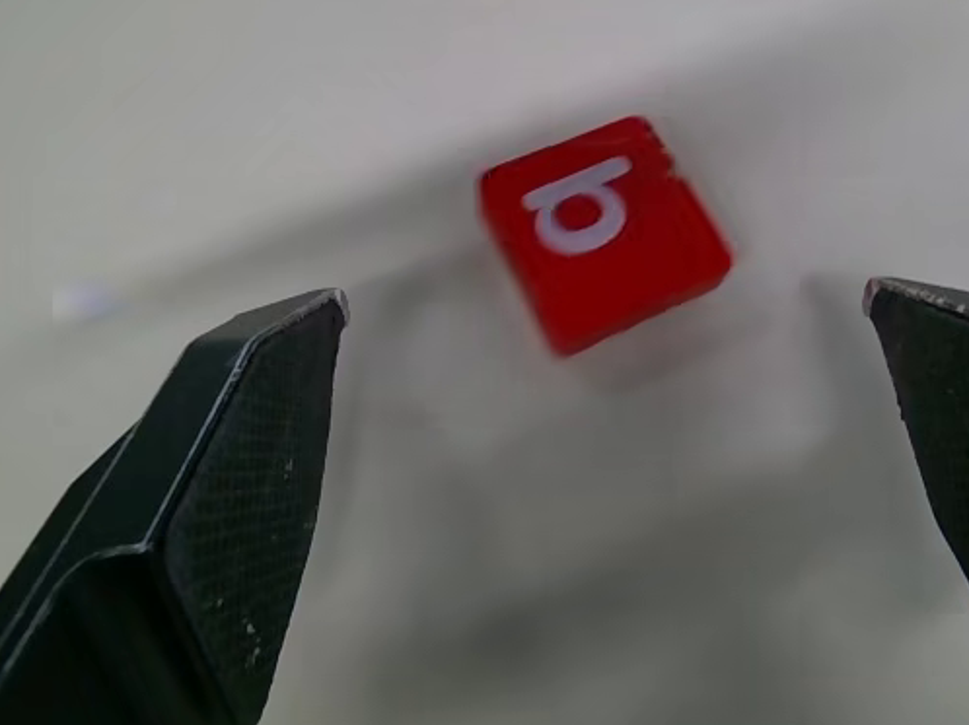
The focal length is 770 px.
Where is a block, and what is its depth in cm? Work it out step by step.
Position in the image: (604, 232)
Edges: (560, 143), (647, 317)
Size in the image = sqrt((647 - 560)^2 + (317 - 143)^2) = 195 px
Actual size ≈ 3.2 cm
Distance = focal length * actual size / size in the image = 770 * 3.2 / 195 = 12.6 cm
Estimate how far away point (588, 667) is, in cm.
10.1
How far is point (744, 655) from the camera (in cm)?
10.2
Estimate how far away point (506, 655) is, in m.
0.099
